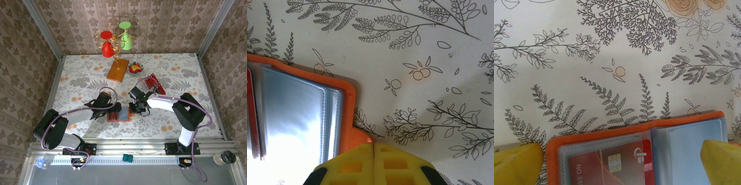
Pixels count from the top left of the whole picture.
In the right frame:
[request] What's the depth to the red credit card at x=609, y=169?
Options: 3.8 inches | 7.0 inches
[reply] 3.8 inches
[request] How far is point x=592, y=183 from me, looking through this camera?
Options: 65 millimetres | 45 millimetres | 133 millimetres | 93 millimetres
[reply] 93 millimetres
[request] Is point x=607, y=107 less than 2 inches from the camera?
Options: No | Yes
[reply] No
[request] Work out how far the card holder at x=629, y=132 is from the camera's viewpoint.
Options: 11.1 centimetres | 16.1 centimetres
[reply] 11.1 centimetres
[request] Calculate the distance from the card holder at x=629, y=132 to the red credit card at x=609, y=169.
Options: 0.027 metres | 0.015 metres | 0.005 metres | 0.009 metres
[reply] 0.027 metres
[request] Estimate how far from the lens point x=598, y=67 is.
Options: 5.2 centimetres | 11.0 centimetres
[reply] 11.0 centimetres
